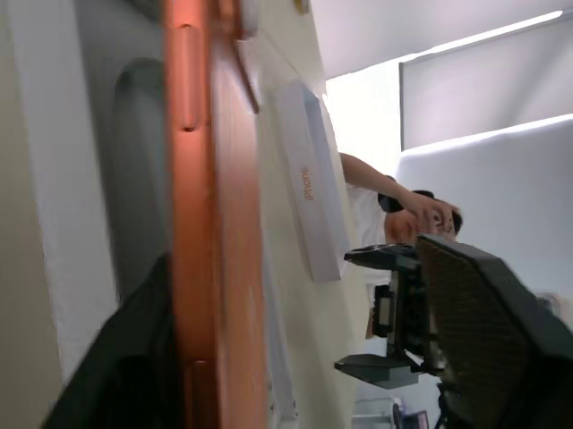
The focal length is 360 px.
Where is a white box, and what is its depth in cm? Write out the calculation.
Position in the image: (301, 125)
Edge pixels: (292, 81), (335, 280)
Apparent span = √((335 - 292)² + (280 - 81)²) = 204 px
True span ≈ 18.9 cm
Depth = focal length × true span / apparent span = 360 × 18.9 / 204 = 33.4 cm
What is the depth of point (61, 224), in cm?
8.8
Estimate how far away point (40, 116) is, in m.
0.089
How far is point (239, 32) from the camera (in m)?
0.099
